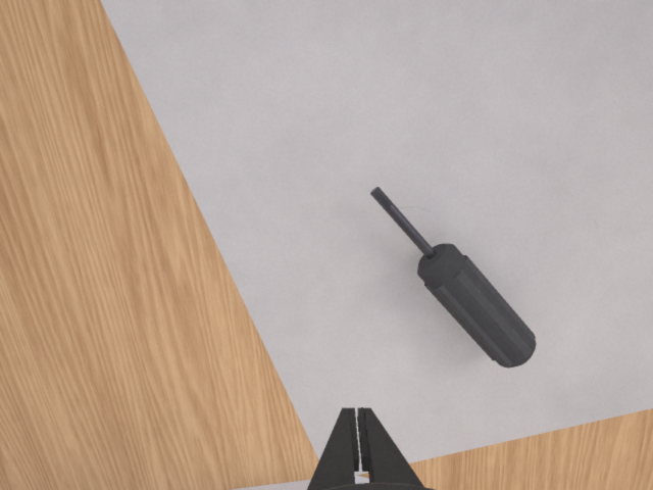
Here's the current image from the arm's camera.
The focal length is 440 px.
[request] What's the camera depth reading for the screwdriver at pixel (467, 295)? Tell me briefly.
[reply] About 7.7 in from the camera.
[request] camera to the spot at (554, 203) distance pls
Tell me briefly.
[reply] About 7.9 in from the camera.
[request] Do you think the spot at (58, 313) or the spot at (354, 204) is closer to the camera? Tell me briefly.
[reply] The spot at (354, 204).
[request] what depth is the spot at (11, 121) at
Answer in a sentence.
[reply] It's about 8.0 in away.
